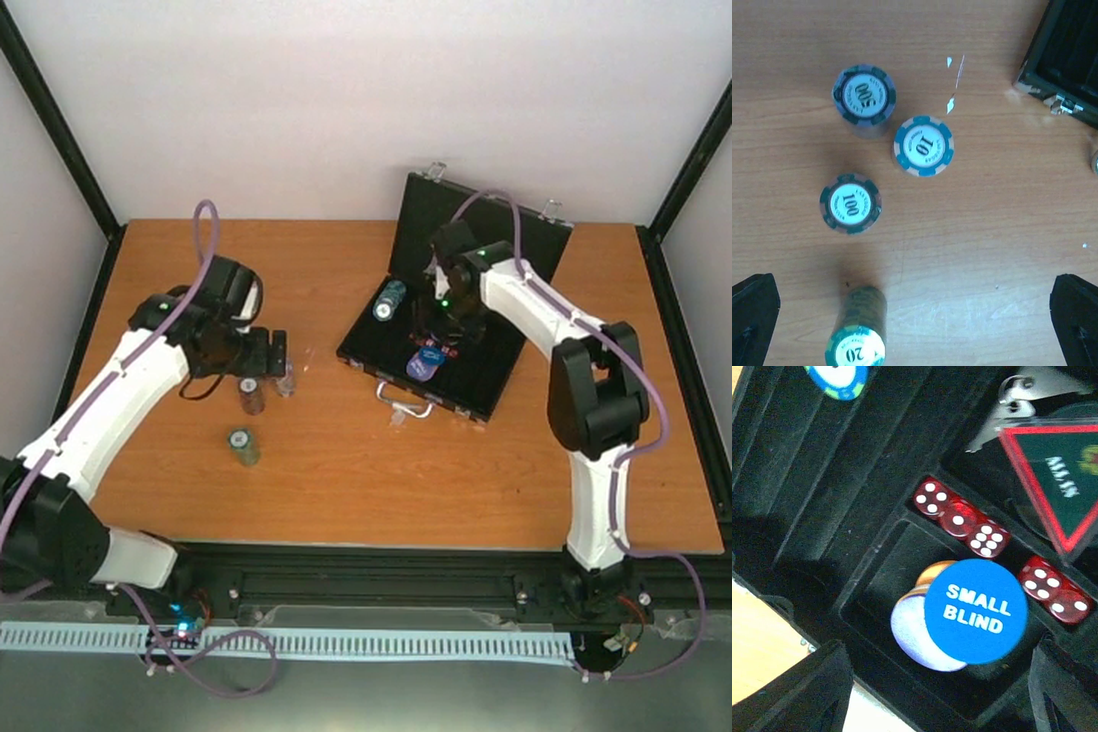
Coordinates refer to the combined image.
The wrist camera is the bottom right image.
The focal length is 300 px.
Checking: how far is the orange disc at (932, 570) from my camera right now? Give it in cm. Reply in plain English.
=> 15.0 centimetres from the camera.
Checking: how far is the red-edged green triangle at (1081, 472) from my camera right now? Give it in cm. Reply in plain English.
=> 11.7 centimetres from the camera.
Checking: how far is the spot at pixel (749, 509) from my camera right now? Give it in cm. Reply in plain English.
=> 18.5 centimetres from the camera.
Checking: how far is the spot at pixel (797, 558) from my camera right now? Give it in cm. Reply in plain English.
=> 17.9 centimetres from the camera.
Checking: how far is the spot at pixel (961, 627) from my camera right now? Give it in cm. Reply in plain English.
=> 13.8 centimetres from the camera.
